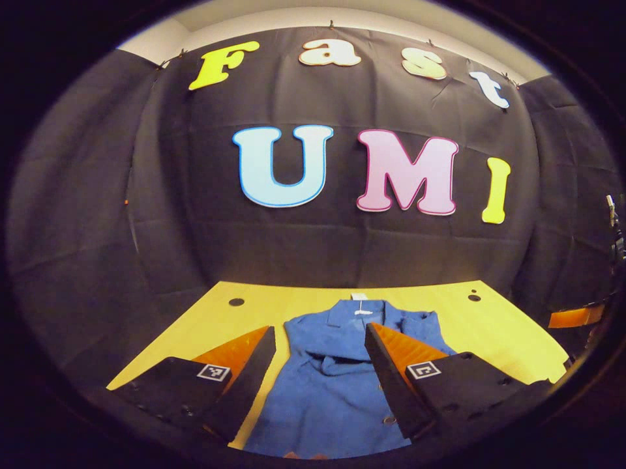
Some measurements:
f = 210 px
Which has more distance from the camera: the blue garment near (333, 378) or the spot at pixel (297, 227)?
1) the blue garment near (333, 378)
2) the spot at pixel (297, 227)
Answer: 2) the spot at pixel (297, 227)
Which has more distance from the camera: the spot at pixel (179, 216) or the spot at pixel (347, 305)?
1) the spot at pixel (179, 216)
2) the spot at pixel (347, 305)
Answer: 1) the spot at pixel (179, 216)
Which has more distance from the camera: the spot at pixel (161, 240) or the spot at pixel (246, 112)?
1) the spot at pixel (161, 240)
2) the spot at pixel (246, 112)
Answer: 1) the spot at pixel (161, 240)
